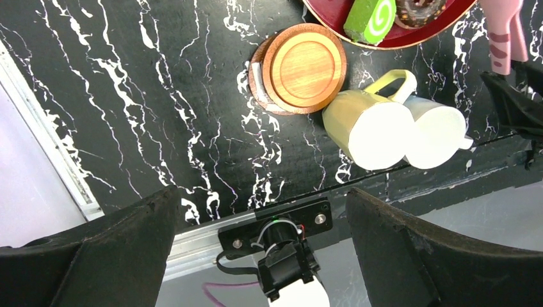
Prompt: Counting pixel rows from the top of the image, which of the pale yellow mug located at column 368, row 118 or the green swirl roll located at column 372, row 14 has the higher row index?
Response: the pale yellow mug

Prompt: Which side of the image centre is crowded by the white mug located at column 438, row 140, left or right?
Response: right

